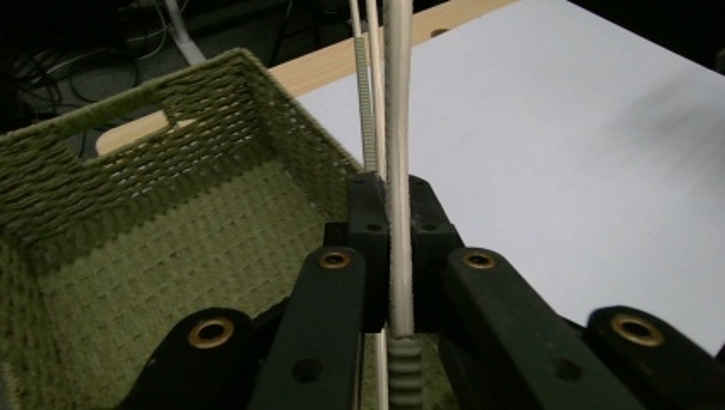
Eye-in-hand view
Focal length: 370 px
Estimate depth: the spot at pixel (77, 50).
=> Roughly 151.9 centimetres.
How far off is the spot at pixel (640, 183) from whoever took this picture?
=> It's about 43.4 centimetres away.
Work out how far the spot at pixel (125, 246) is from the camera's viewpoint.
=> About 34.8 centimetres.
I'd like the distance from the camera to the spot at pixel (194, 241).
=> Maybe 35.5 centimetres.
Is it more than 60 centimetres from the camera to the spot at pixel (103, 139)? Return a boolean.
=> false
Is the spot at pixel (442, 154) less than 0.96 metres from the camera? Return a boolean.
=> true
